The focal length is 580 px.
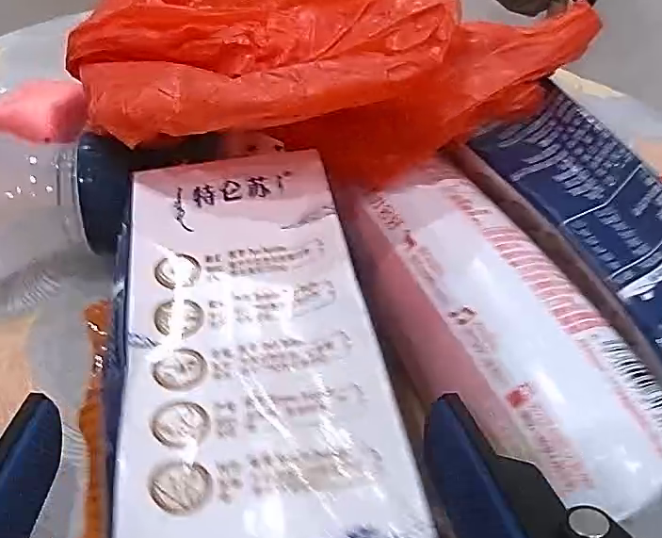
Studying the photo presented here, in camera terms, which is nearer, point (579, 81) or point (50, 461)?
point (50, 461)

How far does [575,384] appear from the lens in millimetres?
106

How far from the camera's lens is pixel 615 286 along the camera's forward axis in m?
0.12

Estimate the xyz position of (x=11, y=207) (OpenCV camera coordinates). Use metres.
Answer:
(-0.095, -0.018, 0.153)

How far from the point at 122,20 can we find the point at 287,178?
8.9cm

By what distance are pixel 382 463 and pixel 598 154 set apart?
0.11m

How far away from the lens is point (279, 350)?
10.2 centimetres

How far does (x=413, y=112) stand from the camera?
15.7cm

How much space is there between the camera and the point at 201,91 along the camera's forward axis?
0.14 m

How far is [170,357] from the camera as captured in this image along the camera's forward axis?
10.0 cm

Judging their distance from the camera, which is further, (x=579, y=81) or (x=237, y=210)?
(x=579, y=81)

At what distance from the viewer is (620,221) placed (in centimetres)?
12.9

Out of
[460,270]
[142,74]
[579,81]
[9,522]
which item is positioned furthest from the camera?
[579,81]

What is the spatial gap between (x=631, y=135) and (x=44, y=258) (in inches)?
11.38

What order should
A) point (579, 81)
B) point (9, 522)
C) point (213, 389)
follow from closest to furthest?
point (9, 522) → point (213, 389) → point (579, 81)

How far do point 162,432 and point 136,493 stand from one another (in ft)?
0.04

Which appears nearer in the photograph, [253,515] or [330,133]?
[253,515]

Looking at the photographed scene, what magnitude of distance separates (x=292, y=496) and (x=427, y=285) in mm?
63

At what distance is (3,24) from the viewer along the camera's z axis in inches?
54.51

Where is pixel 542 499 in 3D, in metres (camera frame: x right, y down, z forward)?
(0.035, 0.036, 0.083)

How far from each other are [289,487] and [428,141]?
105 millimetres

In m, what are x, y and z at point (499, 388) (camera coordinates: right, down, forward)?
(0.034, 0.024, 0.111)

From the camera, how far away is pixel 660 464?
9.3cm
